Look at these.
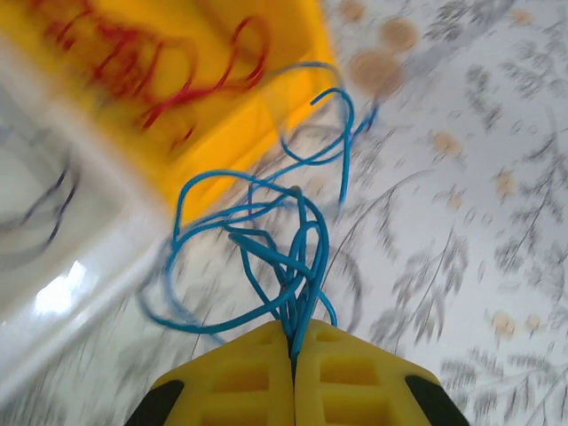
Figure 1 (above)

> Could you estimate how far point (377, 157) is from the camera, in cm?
21.9 cm, roughly.
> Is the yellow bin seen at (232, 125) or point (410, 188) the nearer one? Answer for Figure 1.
The yellow bin seen at (232, 125), I think.
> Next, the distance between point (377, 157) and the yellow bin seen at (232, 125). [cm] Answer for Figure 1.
Around 9.7 cm, point to point.
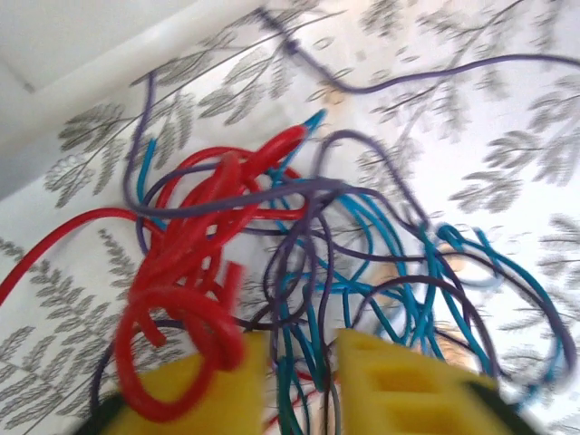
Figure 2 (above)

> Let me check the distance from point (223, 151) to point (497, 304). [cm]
Somewhere around 12.0 cm.
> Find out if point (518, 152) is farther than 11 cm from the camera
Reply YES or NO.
YES
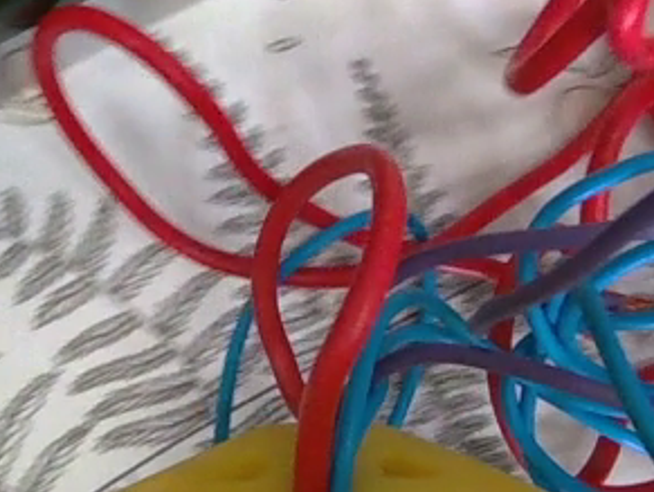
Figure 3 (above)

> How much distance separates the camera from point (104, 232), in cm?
I'd estimate 11.2 cm.
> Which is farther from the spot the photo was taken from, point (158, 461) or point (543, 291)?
Point (158, 461).
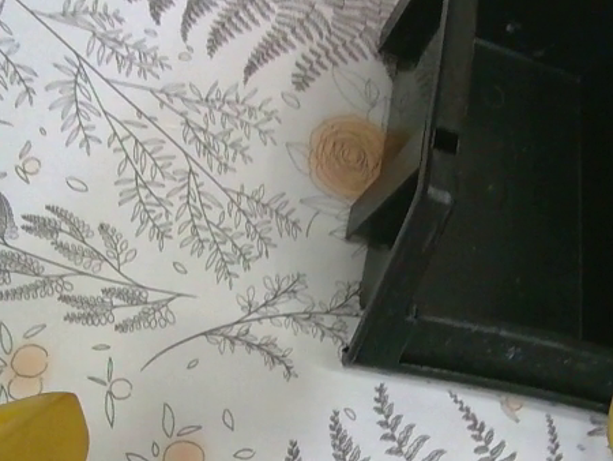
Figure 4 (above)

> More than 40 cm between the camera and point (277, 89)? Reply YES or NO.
NO
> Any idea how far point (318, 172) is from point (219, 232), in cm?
My estimate is 4.7 cm.
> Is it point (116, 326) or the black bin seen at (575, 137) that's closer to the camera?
Point (116, 326) is closest.
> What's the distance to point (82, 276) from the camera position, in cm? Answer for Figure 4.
Roughly 18.4 cm from the viewpoint.
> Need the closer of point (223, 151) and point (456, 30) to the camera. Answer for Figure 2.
It's point (223, 151).
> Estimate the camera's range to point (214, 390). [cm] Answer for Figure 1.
It's about 6.3 cm away.
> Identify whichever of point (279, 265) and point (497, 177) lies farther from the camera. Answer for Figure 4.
Farther: point (497, 177)
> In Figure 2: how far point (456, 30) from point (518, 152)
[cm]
Just about 5.5 cm.
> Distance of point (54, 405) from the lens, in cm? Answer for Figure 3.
Approximately 11.2 cm.
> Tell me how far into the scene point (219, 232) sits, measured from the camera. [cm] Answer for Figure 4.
It's roughly 20.0 cm from the lens.
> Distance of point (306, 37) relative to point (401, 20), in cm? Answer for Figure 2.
Around 3.8 cm.
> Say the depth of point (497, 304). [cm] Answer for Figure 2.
13.9 cm, roughly.
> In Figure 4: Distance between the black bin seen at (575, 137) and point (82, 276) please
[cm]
About 22.6 cm apart.
